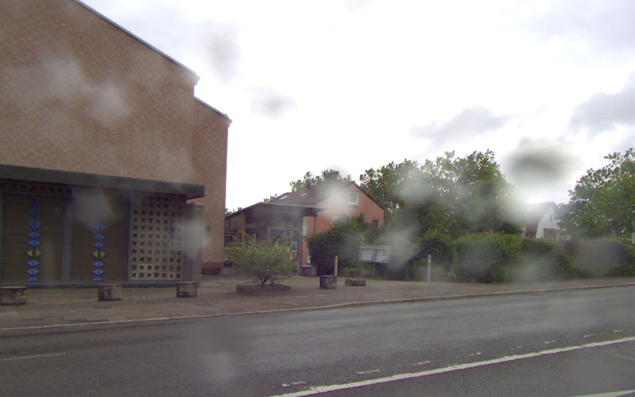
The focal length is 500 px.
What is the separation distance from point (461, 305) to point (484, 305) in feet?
1.87

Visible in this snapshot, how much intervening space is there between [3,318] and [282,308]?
19.4ft

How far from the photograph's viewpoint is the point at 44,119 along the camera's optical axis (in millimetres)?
21255

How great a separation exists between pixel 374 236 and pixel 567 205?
4401 centimetres

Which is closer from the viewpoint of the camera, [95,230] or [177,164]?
[95,230]

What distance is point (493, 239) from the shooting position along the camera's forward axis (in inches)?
860

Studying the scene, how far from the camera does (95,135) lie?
2246 cm

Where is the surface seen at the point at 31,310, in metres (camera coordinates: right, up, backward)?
(-6.28, -2.36, -10.62)

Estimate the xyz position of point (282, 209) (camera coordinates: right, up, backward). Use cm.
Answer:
(-201, -64, -2832)

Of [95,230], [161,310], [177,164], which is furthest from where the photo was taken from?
[177,164]

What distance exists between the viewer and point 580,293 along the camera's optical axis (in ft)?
52.9

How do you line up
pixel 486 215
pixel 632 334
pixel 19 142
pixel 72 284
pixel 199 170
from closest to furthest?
pixel 632 334 → pixel 72 284 → pixel 19 142 → pixel 199 170 → pixel 486 215

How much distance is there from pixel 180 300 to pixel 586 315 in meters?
9.55

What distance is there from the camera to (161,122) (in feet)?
79.4

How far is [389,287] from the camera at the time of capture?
1699cm

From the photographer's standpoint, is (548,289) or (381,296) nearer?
(381,296)

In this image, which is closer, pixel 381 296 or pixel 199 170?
pixel 381 296

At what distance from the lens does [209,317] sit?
1036 cm

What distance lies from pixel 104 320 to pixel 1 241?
977 cm

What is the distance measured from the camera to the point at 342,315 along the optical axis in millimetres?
10577

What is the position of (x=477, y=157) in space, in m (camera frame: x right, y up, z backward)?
(21.08, 5.10, -67.73)

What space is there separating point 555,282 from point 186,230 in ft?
48.8

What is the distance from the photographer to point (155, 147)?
23.9 metres
